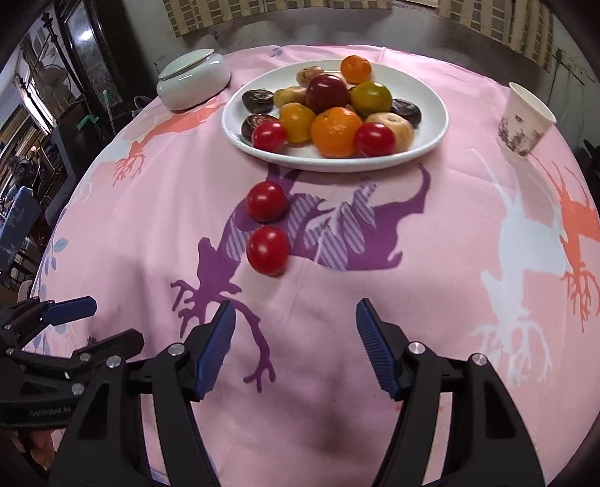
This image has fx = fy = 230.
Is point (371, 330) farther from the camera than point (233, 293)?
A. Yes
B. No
B
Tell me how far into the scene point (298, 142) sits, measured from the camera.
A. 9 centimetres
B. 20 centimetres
B
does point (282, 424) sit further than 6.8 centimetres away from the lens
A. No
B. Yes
B
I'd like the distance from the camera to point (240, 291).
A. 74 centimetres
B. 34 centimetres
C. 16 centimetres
C
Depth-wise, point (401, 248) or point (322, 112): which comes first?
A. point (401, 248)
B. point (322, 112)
A
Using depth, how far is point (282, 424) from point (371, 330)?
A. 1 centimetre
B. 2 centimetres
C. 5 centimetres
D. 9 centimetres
D
